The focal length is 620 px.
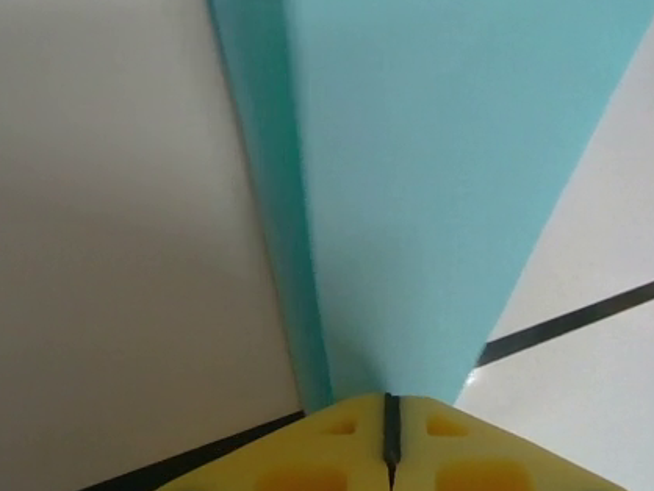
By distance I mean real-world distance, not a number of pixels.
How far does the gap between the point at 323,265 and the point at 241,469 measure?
35mm

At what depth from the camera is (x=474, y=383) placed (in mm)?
113

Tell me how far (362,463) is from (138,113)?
0.179ft

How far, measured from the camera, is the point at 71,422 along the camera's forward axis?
89 millimetres

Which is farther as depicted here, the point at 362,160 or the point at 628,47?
the point at 628,47

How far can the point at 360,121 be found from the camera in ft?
0.32

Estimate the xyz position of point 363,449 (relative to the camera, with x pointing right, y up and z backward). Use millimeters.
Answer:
(5, -24, -76)

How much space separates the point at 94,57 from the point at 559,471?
3.05 inches

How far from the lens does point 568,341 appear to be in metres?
0.12

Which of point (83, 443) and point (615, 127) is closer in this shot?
point (83, 443)

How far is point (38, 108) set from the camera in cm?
8.2

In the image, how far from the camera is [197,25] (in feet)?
0.29

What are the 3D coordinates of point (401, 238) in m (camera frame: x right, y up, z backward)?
(0.012, 0.001, -0.103)

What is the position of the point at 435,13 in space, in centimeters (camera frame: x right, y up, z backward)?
(1.8, 3.9, -9.9)

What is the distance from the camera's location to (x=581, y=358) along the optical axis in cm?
12.3

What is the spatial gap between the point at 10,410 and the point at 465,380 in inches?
2.82

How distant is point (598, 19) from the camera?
0.11 meters

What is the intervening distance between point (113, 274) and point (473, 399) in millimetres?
66

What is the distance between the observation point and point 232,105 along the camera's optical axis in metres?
0.09

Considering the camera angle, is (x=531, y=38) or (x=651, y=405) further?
(x=651, y=405)

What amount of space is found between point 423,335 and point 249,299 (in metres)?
0.03
